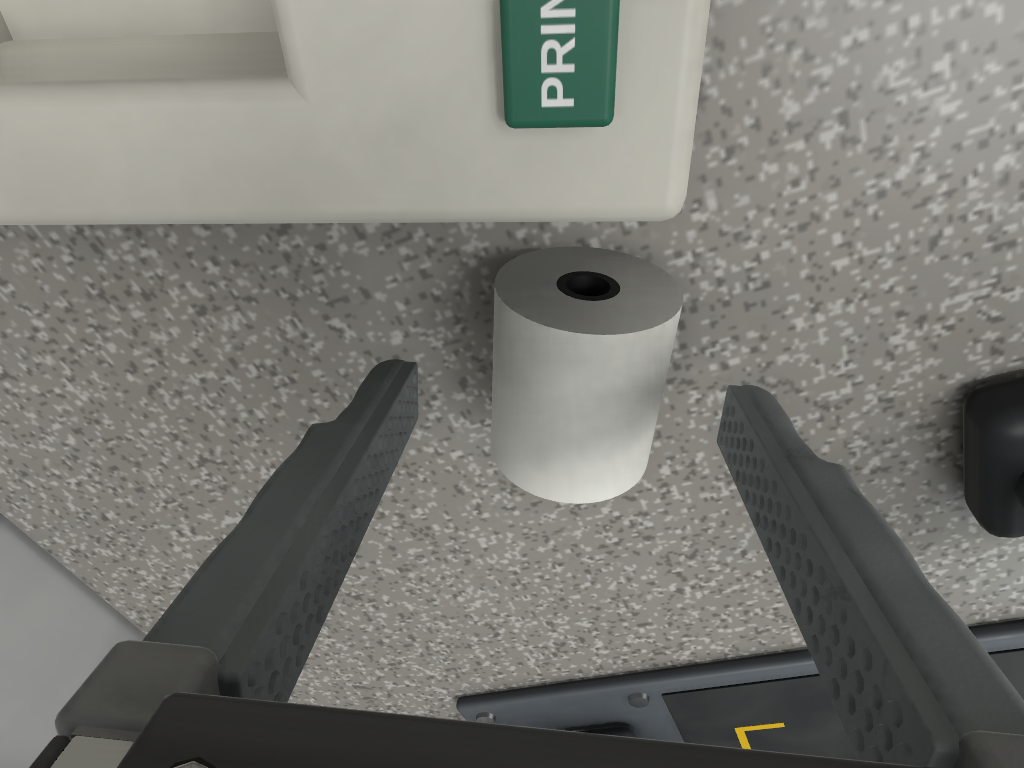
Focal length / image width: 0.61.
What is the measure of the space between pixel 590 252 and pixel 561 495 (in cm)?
7.1

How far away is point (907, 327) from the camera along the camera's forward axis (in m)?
0.198

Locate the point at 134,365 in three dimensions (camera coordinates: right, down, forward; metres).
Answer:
(-0.137, -0.007, 0.232)

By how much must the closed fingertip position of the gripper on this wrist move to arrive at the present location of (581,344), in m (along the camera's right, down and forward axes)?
(0.002, -0.014, -0.015)

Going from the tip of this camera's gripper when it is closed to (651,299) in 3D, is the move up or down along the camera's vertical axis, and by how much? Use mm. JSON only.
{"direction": "up", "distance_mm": 27}

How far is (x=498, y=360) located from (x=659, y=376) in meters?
0.043

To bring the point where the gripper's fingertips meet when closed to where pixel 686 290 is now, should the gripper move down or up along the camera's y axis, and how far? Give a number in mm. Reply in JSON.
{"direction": "up", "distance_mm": 33}

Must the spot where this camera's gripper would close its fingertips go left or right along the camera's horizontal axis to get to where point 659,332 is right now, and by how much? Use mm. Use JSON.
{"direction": "right", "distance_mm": 21}

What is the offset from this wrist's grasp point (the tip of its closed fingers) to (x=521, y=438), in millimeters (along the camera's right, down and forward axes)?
(-12, 11, 10)

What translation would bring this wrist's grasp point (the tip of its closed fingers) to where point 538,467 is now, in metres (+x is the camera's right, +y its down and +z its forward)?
(-0.007, 0.019, 0.012)

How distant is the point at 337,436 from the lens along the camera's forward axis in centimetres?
12.6

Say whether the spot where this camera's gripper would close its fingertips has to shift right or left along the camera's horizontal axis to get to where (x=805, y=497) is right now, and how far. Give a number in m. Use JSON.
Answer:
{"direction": "right", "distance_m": 0.038}

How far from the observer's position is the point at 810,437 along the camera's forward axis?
0.226m

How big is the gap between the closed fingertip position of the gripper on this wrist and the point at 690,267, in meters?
0.061

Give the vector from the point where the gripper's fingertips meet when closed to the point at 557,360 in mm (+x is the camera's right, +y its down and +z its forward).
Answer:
(-4, -10, -11)

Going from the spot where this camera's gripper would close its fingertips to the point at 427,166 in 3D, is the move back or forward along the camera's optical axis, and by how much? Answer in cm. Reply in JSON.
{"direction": "back", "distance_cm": 6.5}

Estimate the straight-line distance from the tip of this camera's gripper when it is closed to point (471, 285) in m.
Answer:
0.057

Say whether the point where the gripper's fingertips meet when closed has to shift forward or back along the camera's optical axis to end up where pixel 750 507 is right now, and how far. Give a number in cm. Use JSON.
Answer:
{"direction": "back", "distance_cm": 3.0}

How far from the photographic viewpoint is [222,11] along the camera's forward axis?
0.142 metres

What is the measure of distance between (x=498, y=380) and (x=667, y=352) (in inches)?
1.82
